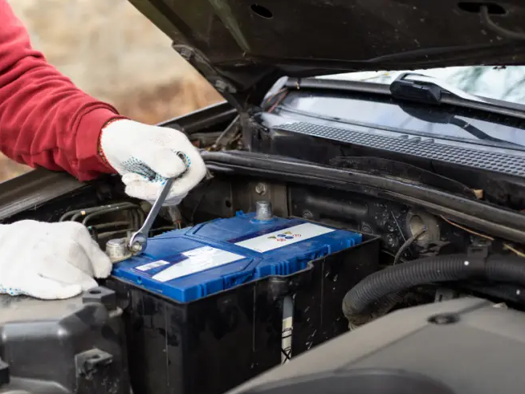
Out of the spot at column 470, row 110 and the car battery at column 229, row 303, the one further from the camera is the spot at column 470, row 110.
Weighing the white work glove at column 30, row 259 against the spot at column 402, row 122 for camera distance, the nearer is the white work glove at column 30, row 259.
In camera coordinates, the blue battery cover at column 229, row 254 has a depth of 123 centimeters.
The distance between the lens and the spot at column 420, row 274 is 114 centimeters.
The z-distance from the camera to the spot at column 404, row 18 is 121 centimeters.
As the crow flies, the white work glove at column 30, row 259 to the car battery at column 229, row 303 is 21 centimeters.
